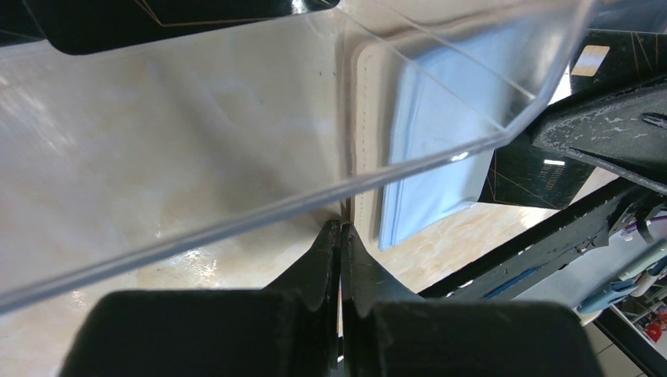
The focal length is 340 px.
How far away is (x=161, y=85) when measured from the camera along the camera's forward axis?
0.265 ft

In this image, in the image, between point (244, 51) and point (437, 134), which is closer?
point (244, 51)

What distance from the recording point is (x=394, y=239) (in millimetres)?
176

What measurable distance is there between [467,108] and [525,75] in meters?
0.03

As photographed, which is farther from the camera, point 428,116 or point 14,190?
point 428,116

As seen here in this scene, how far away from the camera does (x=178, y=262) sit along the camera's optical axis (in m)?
0.12

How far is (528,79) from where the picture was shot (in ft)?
0.44

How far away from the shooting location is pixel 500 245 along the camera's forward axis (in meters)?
0.27

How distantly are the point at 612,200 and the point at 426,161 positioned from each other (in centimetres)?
28.7

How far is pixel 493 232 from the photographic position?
9.50 inches

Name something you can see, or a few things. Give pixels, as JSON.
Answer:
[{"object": "single clear plastic box", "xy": [236, 142]}]

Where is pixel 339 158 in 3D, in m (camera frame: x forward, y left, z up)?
(0.123, 0.000, 0.011)

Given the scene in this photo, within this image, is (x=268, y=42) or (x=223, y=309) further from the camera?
(x=268, y=42)

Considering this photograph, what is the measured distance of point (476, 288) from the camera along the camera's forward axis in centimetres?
31.3

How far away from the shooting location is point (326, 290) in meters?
0.08

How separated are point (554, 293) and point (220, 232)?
532mm

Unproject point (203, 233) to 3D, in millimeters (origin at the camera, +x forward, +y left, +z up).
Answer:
(119, 48, -16)

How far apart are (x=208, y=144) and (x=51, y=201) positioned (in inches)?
1.65
